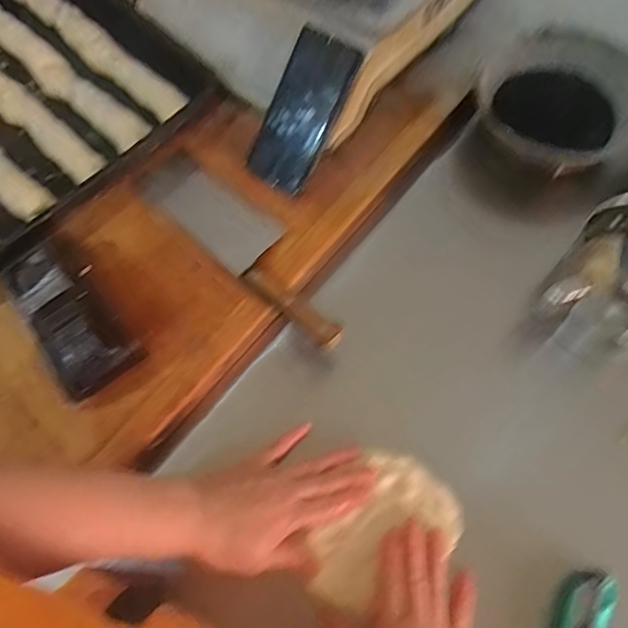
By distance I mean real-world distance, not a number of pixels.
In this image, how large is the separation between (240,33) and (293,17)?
0.08 m

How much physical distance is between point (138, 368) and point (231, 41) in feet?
1.29

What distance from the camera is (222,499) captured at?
0.45m

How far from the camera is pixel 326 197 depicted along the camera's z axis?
601mm

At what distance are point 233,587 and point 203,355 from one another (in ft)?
0.82

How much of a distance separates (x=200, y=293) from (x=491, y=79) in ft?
1.48

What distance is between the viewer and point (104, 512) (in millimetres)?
380

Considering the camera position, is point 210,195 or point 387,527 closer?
point 387,527

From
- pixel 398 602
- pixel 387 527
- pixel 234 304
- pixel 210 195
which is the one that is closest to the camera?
pixel 398 602

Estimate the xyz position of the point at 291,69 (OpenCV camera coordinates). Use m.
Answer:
(-0.024, -0.260, 0.580)

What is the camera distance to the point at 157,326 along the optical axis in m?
0.55

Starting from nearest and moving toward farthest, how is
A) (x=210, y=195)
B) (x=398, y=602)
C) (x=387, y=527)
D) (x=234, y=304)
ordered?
(x=398, y=602) < (x=387, y=527) < (x=234, y=304) < (x=210, y=195)

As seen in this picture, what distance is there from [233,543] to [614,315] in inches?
17.29

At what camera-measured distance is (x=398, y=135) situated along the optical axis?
644 millimetres

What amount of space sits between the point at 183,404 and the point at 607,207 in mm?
453

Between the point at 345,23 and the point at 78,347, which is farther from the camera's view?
the point at 345,23

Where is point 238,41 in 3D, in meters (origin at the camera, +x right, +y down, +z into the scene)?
(-0.087, -0.317, 0.632)

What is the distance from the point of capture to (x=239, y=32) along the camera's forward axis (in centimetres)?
62.9

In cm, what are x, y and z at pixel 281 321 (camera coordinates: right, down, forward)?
(-3.4, 0.8, 57.5)

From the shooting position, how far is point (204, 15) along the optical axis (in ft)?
2.14

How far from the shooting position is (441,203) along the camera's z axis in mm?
710

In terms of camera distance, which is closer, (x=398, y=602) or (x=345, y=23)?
(x=398, y=602)

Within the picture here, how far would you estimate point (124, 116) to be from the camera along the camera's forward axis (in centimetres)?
61.8
